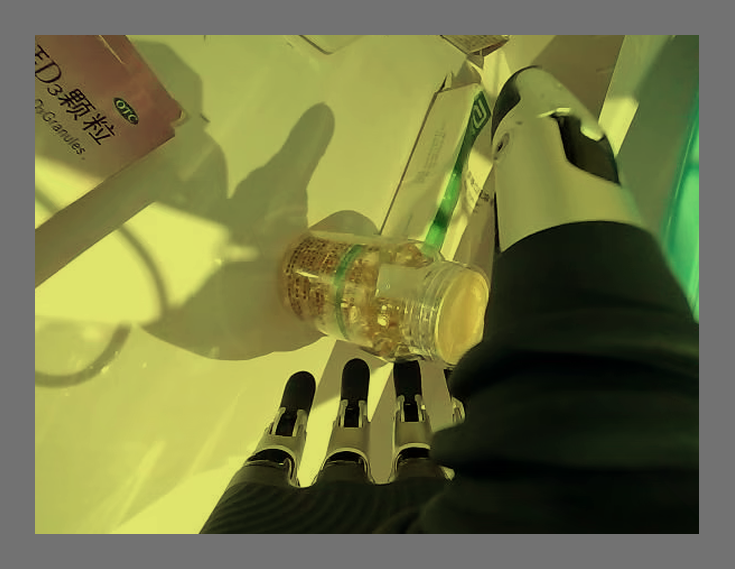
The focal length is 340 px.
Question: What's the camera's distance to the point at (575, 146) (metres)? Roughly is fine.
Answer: Estimated at 0.06 m.

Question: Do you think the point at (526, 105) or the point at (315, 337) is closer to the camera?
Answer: The nearer one is the point at (526, 105).

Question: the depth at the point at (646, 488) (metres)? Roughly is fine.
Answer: The depth is 0.04 m.

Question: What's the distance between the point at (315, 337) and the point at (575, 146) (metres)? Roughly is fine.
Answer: My estimate is 0.16 m.

